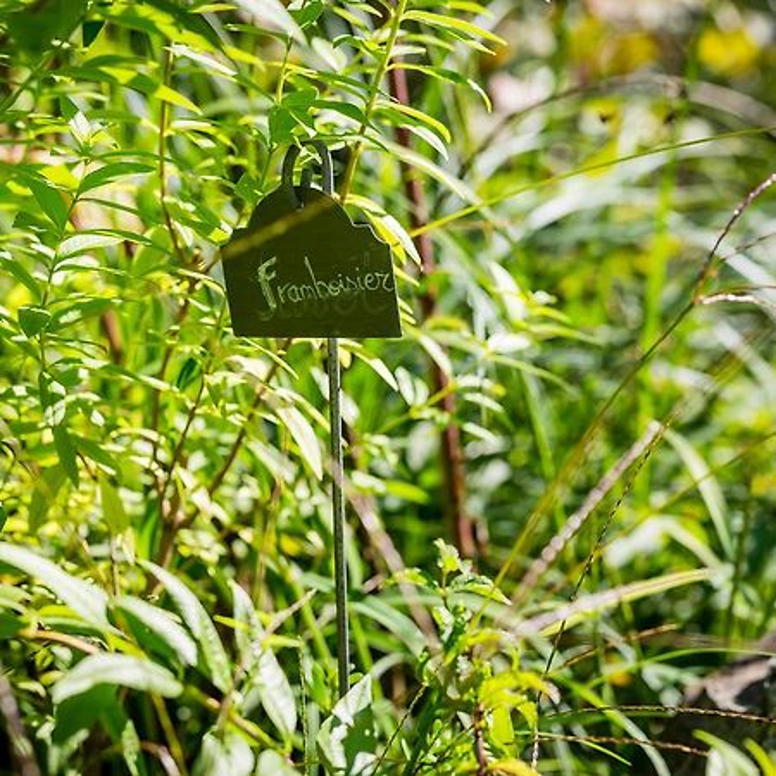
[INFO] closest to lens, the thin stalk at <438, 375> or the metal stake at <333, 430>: the metal stake
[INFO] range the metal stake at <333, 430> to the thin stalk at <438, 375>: 33 centimeters
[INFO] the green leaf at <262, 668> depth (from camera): 80 centimeters
